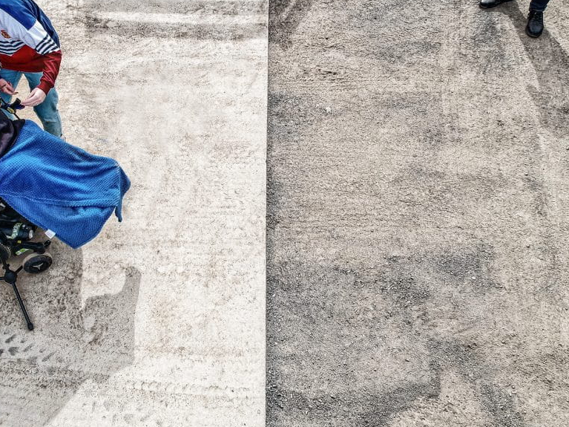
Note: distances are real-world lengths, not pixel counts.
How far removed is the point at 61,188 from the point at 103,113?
1795 mm

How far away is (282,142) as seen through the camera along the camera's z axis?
5.59 meters

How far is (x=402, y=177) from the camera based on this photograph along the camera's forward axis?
534cm

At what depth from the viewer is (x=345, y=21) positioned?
21.1 ft

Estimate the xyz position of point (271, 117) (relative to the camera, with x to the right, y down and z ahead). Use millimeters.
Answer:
(-117, -845, 5739)

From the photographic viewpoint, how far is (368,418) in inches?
167

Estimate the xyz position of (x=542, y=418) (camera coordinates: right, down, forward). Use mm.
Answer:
(1660, 1313, 4231)

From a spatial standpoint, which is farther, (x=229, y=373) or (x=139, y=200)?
(x=139, y=200)

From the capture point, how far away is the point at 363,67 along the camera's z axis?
606 centimetres

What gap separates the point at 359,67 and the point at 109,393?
3.58 m

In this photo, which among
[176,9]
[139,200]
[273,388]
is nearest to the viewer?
[273,388]

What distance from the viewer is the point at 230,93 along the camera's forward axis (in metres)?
5.88

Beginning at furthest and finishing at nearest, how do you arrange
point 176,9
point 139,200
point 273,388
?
point 176,9 → point 139,200 → point 273,388

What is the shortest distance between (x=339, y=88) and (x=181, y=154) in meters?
1.57

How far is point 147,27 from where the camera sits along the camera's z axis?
253 inches

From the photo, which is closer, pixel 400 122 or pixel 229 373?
pixel 229 373

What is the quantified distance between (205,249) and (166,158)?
37.7 inches

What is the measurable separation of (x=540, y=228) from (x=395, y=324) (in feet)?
4.70

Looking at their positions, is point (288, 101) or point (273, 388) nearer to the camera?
point (273, 388)

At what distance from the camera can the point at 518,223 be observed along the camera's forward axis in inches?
199

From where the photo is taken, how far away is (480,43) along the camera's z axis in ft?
20.3

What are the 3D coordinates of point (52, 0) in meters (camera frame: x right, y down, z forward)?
(-2.38, -2.18, 6.65)

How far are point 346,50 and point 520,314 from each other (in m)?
2.95
